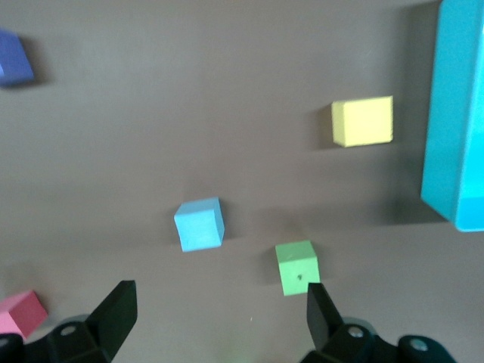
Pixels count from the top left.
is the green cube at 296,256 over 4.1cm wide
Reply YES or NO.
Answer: YES.
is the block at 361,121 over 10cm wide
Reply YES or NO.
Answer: NO.
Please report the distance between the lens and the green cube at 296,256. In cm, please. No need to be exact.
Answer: The depth is 47cm.
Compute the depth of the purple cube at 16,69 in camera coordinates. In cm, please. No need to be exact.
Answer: Its depth is about 41cm.
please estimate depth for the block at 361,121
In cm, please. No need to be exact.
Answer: Its depth is about 39cm.
